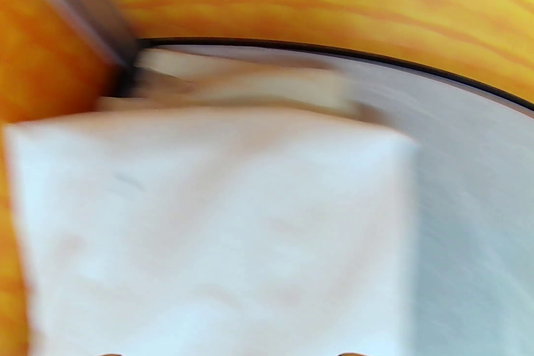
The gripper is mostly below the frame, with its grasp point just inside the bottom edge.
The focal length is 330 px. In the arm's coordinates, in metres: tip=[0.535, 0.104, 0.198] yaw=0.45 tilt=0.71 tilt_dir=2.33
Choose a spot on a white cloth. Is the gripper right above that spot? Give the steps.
White cloth: at (234, 249)
Going straight down, the gripper lands at: (255, 303)
Error right in the picture ≈ -0.014 m
Error up in the picture ≈ 0.039 m
Picture right, in the arm's axes = (cos(yaw), sin(yaw)) = (cos(0.45), sin(0.45)) = (0.900, 0.435)
Picture up, in the arm's axes = (-sin(yaw), cos(yaw)) = (-0.435, 0.900)
Move = error right * picture right + error up * picture up = -0.014 * (0.900, 0.435) + 0.039 * (-0.435, 0.900) = (-0.030, 0.029) m
Target = tip + move = (0.535, 0.104) + (-0.030, 0.029) = (0.505, 0.133) m
Distance to move = sqrt((-0.030)^2 + 0.029^2) = 0.042 m
Lined up (within 0.02 m)? 0.042 >= 0.02, so no
